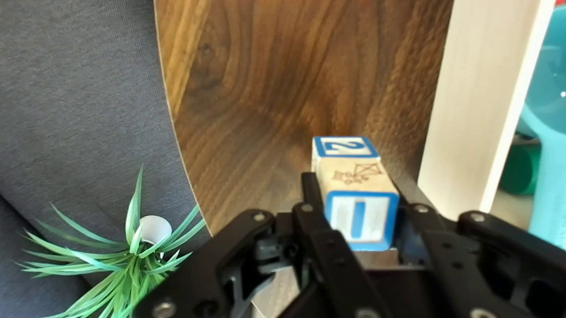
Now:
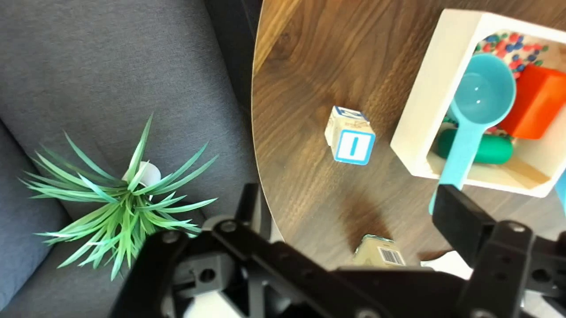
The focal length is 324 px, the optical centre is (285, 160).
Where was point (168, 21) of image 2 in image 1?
[147, 62]
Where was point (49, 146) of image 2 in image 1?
[50, 216]
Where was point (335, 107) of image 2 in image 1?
[315, 140]
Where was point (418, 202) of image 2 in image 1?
hidden
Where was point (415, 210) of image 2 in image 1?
hidden
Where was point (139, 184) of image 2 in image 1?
[146, 243]
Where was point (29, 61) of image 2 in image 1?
[14, 132]
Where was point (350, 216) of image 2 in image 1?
hidden
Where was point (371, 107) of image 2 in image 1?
[374, 133]
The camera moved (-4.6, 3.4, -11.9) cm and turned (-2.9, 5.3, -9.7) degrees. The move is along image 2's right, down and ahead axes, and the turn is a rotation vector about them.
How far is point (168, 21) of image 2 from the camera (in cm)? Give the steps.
In image 1: (147, 62)
Lens distortion: small
Corrected for the turn = (147, 62) rotated by (2.9, -5.3, 9.7) degrees = (129, 13)
Parallax in x = 129 - 168 = -39 px
Pixels from centre = 129 - 285 = -156 px
Depth = (focal length * move right - pixels from centre * move ahead) / parallax = (324 * (-4.6) - (-156) * (-11.9)) / (-39) = (-1490.4 - 1856.4) / (-39) = -3346.8 / (-39) = 85.8 cm
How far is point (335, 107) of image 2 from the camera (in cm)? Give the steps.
In image 1: (315, 140)
Lens distortion: small
Corrected for the turn = (315, 140) rotated by (2.9, -5.3, 9.7) degrees = (289, 126)
Parallax in x = 289 - 335 = -46 px
Pixels from centre = 289 - 285 = 4 px
Depth = (focal length * move right - pixels from centre * move ahead) / parallax = (324 * (-4.6) - 4 * (-11.9)) / (-46) = (-1490.4 - (-47.6)) / (-46) = -1442.8 / (-46) = 31.4 cm
